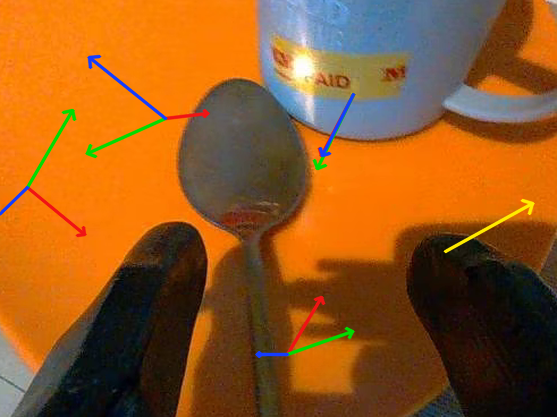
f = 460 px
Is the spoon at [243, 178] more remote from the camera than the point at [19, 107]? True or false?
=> false
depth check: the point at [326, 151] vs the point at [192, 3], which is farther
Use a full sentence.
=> Of the point at [326, 151] and the point at [192, 3], the one with the larger depth is the point at [192, 3].
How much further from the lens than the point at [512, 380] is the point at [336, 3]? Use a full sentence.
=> The distance from the camera to the point at [336, 3] minus the distance to the point at [512, 380] comes out to 47 millimetres.
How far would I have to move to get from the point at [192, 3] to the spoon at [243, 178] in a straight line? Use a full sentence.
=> From the point at [192, 3] to the spoon at [243, 178] it is 98 millimetres.
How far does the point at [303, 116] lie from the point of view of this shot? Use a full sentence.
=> The estimated depth of the point at [303, 116] from the camera is 156 millimetres.
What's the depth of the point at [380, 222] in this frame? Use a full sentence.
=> In this image, the depth of the point at [380, 222] is roughly 142 millimetres.
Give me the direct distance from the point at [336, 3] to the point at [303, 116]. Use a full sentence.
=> Going straight from the point at [336, 3] to the point at [303, 116] covers 47 millimetres.
